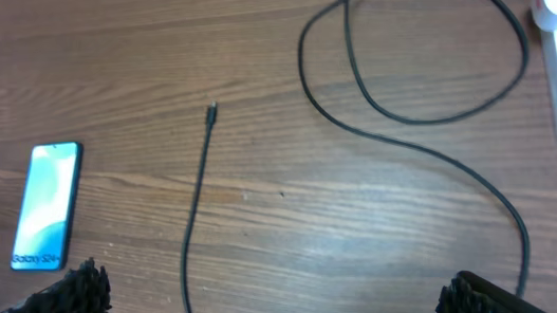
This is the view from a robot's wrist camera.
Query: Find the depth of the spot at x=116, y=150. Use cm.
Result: I'd estimate 43.0 cm.
